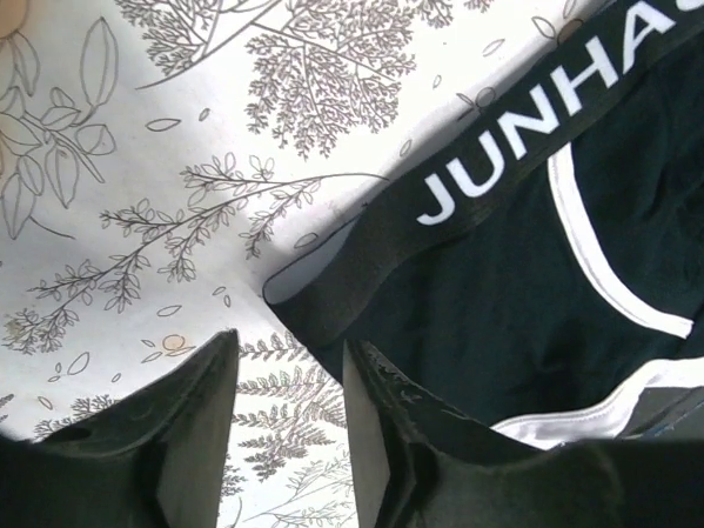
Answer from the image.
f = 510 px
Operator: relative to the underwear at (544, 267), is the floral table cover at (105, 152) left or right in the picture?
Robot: Left
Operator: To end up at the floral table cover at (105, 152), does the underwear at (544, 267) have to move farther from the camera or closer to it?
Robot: Closer
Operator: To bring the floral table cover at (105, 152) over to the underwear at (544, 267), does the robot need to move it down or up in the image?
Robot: Down
